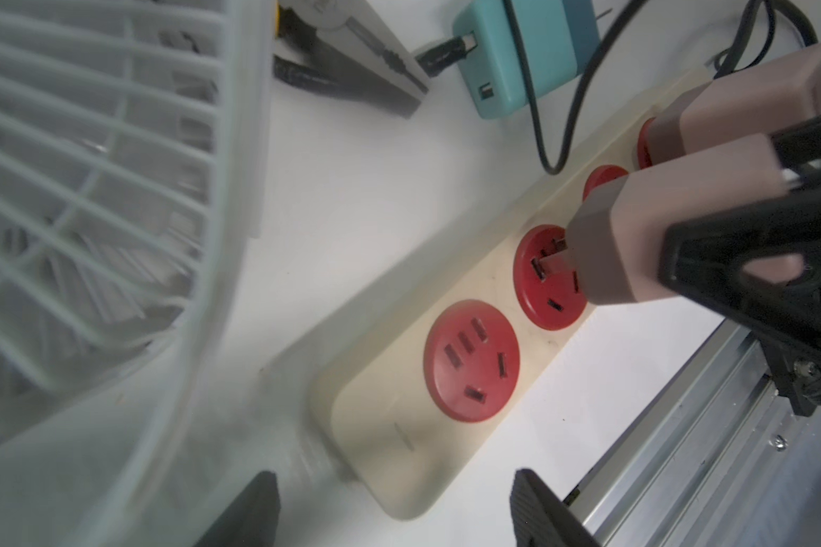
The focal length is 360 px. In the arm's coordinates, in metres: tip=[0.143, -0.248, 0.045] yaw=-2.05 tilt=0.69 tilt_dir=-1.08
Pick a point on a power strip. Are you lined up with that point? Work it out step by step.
Power strip: at (381, 423)
Going straight down, the gripper lands at: (380, 469)
Error right in the image ≈ 0.001 m
Error up in the image ≈ 0.012 m
Image right, in the arm's axes = (cos(yaw), sin(yaw)) = (cos(-2.05), sin(-2.05)) = (-0.461, -0.887)
Image up, in the arm's axes = (-sin(yaw), cos(yaw)) = (0.887, -0.461)
Move = error right · image right + error up · image up = 0.001 · (-0.461, -0.887) + 0.012 · (0.887, -0.461) = (0.010, -0.006) m
Goal = tip + move = (0.143, -0.248) + (0.010, -0.006) = (0.153, -0.254) m
Length of the move = √(0.010² + (-0.006)²) = 0.012 m
Lined up (within 0.02 m)? 0.012 < 0.02, so yes
